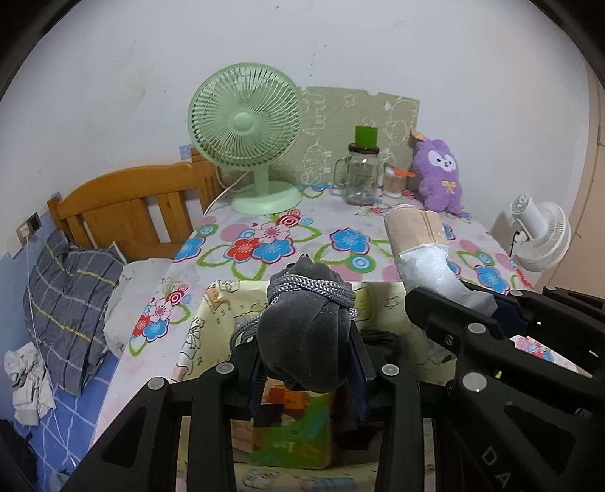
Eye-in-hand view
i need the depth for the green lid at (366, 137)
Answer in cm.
44.1 cm
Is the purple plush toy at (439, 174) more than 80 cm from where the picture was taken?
No
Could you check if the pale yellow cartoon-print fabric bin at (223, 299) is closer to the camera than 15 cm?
No
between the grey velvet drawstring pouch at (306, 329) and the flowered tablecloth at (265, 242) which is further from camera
The flowered tablecloth
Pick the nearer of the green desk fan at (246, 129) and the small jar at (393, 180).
The green desk fan
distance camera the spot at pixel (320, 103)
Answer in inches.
19.6 in
